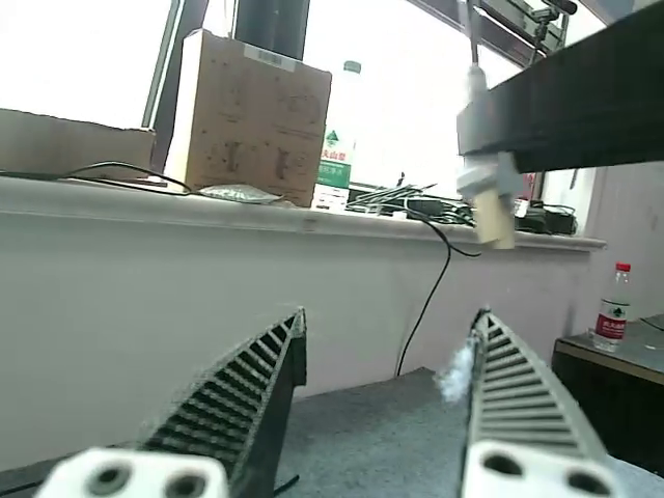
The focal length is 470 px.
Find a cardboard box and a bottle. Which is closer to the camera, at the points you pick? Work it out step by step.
Cardboard box: pixel (248, 119), depth: about 57.9 cm
Bottle: pixel (338, 145), depth: about 73.5 cm
Depths: 57.9 < 73.5
Closer to the camera: cardboard box
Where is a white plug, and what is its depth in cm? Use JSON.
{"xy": [485, 187], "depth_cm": 12.9}
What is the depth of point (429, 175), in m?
1.290
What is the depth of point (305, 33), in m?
0.688
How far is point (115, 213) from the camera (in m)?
0.435
